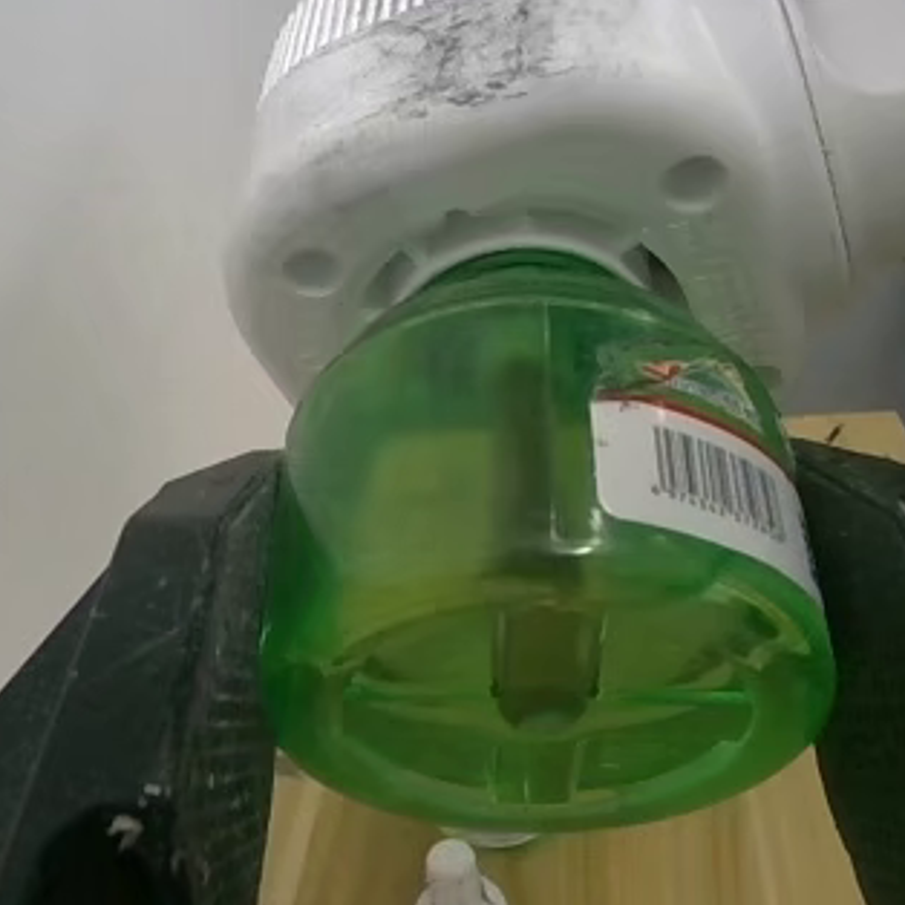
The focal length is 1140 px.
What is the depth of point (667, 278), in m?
0.108
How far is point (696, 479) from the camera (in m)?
0.077
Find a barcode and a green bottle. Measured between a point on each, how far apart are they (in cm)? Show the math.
Barcode: at (701, 474), depth ≈ 7.7 cm
Green bottle: at (546, 618), depth ≈ 7.3 cm
Difference in the image plane ≈ 1.4 cm
Depth difference = 7.7 - 7.3 = 0.4 cm
Straight-line distance = √(difference in the image plane² + depth difference²) = √(1.4² + 0.4²) = 1.5 cm
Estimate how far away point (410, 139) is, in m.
0.097
